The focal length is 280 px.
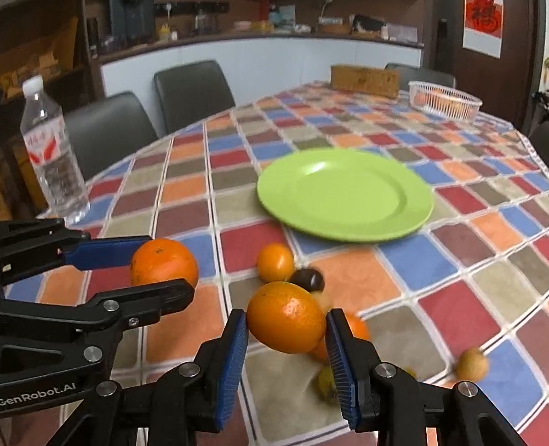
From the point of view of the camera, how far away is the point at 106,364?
74mm

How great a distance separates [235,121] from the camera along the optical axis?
2.144ft

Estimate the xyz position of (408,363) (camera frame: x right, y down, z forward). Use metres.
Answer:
(0.097, 0.101, 0.171)

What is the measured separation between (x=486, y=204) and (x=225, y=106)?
115.3cm

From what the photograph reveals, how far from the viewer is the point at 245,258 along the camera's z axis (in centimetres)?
27.1

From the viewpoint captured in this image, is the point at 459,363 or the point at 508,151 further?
the point at 508,151

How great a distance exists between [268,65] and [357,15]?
3.010ft

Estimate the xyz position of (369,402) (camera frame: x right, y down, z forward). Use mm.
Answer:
(26, 49, 63)

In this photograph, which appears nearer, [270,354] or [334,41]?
[270,354]

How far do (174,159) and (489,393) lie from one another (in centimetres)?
54.8

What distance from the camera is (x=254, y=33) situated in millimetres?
1403

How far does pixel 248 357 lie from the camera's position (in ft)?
0.614

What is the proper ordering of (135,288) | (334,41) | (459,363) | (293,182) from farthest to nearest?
(334,41)
(293,182)
(459,363)
(135,288)

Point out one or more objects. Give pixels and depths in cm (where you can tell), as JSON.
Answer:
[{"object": "empty green plate", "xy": [345, 195], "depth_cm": 34.7}, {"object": "dark round fruit", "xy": [308, 280], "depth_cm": 21.8}, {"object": "green fruit", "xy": [325, 383], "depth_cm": 15.2}, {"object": "checked tablecloth", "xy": [466, 273], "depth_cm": 23.4}, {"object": "tan fruit", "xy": [472, 363], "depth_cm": 14.2}, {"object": "water bottle", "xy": [53, 153]}]

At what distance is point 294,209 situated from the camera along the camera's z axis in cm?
31.1

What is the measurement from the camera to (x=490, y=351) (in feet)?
0.536

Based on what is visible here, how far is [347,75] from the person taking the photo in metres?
0.913

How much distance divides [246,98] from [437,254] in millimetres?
1503
